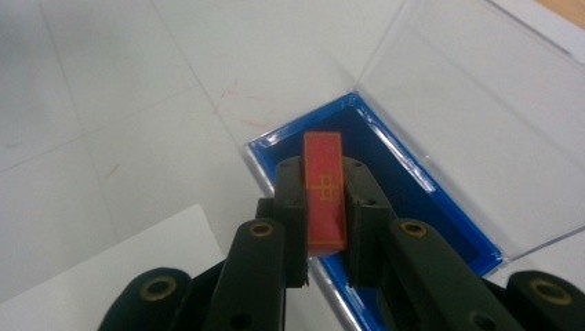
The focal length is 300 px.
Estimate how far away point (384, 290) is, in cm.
7.4
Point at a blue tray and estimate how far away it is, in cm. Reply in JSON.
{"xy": [421, 202], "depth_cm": 16.9}
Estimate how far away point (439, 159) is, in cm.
19.8
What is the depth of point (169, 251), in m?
0.176
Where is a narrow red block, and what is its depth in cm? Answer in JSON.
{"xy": [323, 155], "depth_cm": 9.3}
